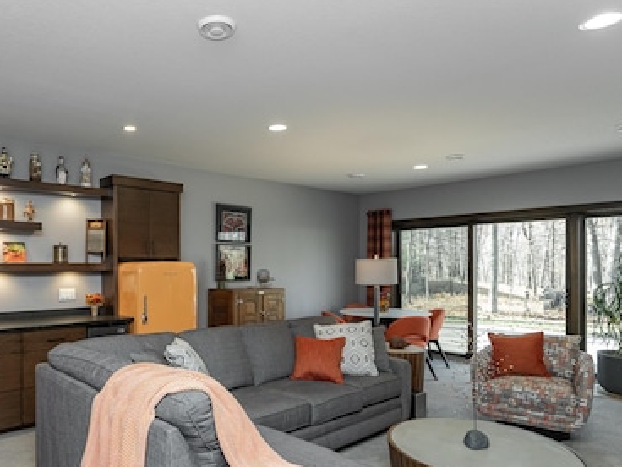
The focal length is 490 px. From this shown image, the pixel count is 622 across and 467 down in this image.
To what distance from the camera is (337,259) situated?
26.0 feet

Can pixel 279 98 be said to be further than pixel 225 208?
No

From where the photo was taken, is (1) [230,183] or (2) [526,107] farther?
(1) [230,183]

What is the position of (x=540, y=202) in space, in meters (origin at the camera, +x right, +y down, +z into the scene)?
(2.70, -0.35, 6.68)

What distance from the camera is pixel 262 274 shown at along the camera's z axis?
641 cm

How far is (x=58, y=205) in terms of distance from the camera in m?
4.48

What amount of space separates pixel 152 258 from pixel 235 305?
1256 mm

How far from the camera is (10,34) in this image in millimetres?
2320

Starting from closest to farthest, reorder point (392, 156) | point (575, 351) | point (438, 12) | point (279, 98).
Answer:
point (438, 12), point (279, 98), point (575, 351), point (392, 156)

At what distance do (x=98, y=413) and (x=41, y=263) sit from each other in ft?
9.30

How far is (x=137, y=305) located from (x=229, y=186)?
7.48ft

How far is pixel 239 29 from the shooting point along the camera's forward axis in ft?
8.08

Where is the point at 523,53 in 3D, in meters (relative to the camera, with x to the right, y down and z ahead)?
(1.10, -0.96, 3.00)

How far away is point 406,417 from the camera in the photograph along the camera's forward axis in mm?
4188

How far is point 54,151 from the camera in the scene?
4455mm

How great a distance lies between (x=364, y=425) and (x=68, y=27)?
3185mm

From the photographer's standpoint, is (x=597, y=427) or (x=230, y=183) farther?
(x=230, y=183)

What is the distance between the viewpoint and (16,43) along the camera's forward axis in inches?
95.0

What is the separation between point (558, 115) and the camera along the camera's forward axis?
169 inches

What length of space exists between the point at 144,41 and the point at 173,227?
2.88m

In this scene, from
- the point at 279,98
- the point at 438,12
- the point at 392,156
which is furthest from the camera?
the point at 392,156

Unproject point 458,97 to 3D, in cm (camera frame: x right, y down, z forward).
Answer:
(96, -91, 368)

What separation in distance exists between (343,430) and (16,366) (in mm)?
2603
